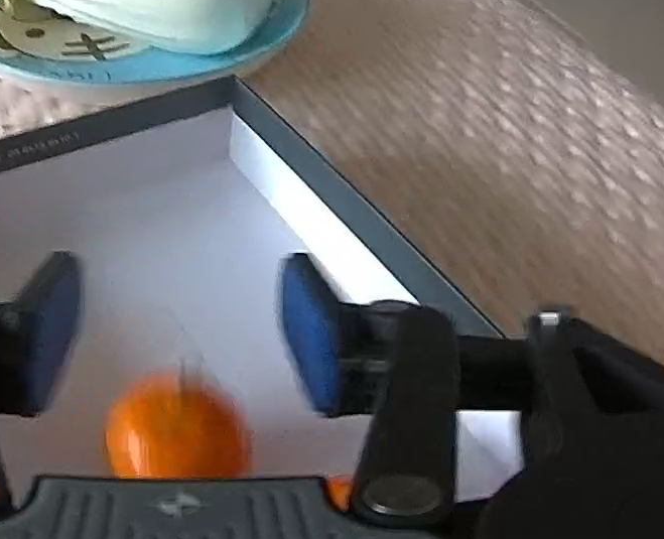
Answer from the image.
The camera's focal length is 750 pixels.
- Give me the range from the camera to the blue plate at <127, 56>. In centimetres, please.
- Depth: 37.4 centimetres.
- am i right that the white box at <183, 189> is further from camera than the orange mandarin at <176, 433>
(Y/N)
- Y
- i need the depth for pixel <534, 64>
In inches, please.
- It's roughly 17.0 inches from the lens.
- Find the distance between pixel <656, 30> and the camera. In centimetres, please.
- Pixel <656, 30> sits about 173.5 centimetres away.
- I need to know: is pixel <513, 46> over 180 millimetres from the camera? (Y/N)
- Y
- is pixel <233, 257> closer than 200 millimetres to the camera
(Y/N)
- N
